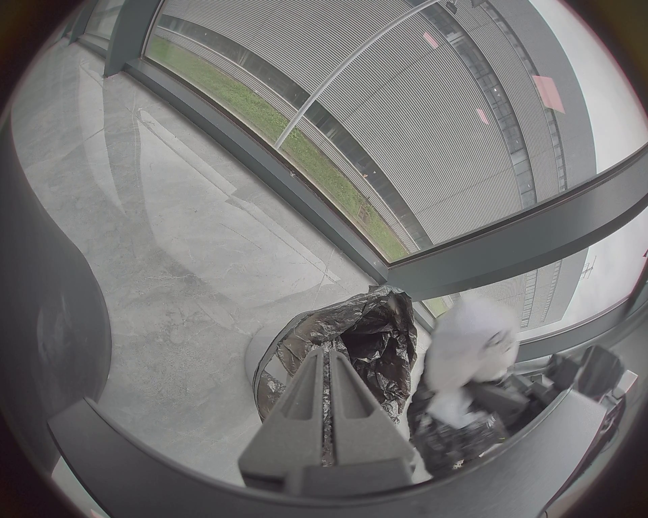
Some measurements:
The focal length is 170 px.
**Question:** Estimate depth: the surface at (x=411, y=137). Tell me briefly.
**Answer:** Estimated at 0.365 m.

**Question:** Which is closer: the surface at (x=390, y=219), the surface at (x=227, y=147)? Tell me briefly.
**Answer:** The surface at (x=227, y=147) is closest.

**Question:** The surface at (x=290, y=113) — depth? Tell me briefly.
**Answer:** It's roughly 0.401 m from the lens.

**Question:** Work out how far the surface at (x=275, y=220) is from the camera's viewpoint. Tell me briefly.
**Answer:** Maybe 0.474 m.

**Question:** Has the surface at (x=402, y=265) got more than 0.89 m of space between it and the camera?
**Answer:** no

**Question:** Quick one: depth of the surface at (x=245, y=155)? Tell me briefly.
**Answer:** Looks like 0.410 m.

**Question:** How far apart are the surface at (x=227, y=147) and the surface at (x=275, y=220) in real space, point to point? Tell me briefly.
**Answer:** Just about 0.253 m.

